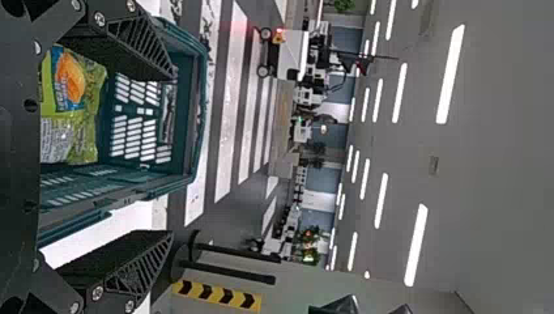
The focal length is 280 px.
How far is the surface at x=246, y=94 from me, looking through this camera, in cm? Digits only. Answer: 398.3
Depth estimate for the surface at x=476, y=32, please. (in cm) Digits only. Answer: 322.7
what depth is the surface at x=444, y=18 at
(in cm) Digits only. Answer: 419.0
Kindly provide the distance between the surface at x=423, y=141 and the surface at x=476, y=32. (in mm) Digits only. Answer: 1637
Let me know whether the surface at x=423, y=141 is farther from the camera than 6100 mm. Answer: no
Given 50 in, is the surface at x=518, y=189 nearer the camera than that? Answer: no
